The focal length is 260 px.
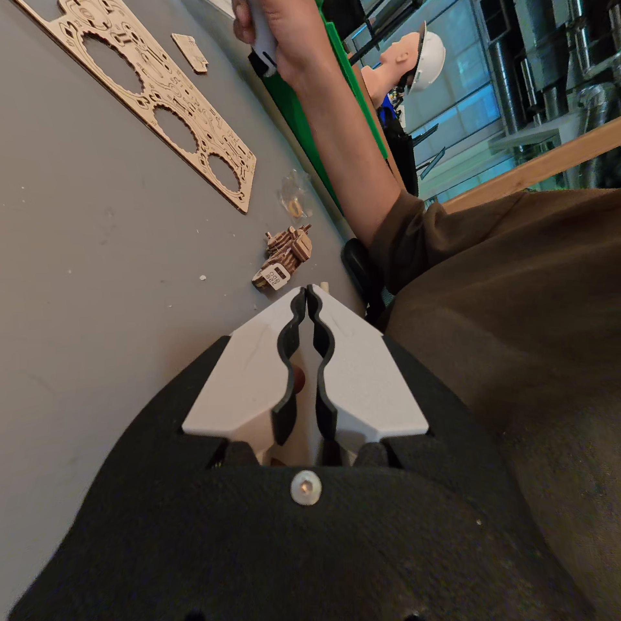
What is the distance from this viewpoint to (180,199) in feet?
0.56

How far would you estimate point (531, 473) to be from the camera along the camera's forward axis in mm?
162

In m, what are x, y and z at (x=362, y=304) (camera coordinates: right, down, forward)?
(0.084, -0.010, 0.419)

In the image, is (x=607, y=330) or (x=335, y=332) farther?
(x=607, y=330)

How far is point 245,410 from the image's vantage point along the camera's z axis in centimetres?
6.9

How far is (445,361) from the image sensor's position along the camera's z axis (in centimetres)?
24.4

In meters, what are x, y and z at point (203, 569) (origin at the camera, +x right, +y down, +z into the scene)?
(-0.017, 0.040, 0.041)

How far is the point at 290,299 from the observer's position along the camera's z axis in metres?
0.12

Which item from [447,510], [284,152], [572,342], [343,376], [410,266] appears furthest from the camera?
[410,266]

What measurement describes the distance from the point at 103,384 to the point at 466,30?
7.03 meters

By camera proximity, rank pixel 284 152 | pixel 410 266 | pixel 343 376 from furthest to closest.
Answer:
pixel 410 266 → pixel 284 152 → pixel 343 376

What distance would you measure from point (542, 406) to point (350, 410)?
191 mm

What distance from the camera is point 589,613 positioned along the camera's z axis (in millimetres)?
40

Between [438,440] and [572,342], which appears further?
[572,342]

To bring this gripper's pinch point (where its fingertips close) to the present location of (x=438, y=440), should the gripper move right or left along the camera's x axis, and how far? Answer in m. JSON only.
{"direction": "right", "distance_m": 0.031}

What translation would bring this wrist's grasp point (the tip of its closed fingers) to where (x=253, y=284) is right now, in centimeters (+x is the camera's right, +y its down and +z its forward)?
(-4.4, -0.6, 5.0)

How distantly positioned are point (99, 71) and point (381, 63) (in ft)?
5.68

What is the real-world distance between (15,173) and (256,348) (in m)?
0.12

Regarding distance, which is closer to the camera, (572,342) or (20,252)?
(20,252)

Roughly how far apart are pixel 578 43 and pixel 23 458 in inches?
197.39

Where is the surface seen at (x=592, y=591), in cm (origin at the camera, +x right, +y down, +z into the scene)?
(13.5, 13.5, 12.5)

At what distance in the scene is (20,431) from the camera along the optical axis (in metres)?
0.08

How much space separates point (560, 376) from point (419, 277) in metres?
0.19

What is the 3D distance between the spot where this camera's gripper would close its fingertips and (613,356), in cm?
21.5

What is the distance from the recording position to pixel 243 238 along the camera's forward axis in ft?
0.69

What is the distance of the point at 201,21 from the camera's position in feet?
0.89

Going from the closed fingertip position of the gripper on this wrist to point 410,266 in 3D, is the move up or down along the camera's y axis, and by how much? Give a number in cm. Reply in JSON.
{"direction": "up", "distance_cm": 5.1}
